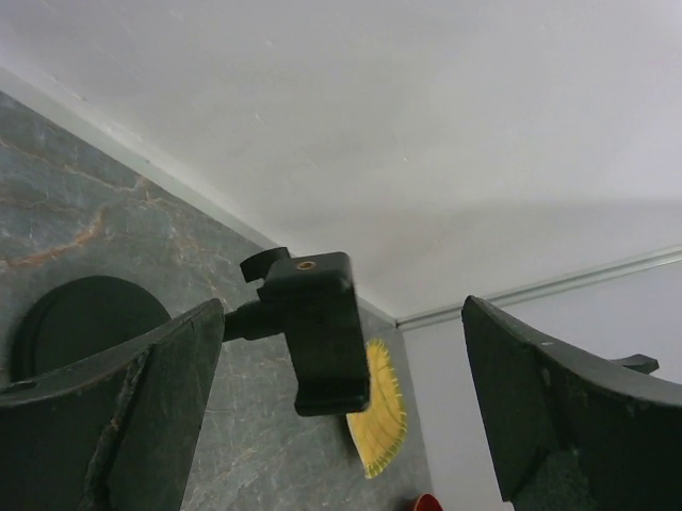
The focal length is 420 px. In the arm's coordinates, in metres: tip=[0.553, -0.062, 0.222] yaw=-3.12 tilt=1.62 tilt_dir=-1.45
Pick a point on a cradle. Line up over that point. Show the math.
Cradle: at (320, 330)
Where the gripper would land: (7, 426)
Offset right in the picture: about 0.024 m
Offset up in the picture: about 0.016 m
Picture right, in the arm's axes = (cos(yaw), sin(yaw)) = (cos(-3.12), sin(-3.12)) = (-1.000, -0.022)
Picture up, in the arm's axes = (-sin(yaw), cos(yaw)) = (0.022, -1.000)
Move = offset right * picture right + offset up * picture up = 0.024 * (-1.000, -0.022) + 0.016 * (0.022, -1.000) = (-0.024, -0.017) m
Goal = tip + move = (0.553, -0.062) + (-0.024, -0.017) = (0.529, -0.079) m
Length of the move = sqrt((-0.024)^2 + (-0.017)^2) = 0.029 m
Lined up to begin with (within 0.02 m)? 0.029 >= 0.02, so no
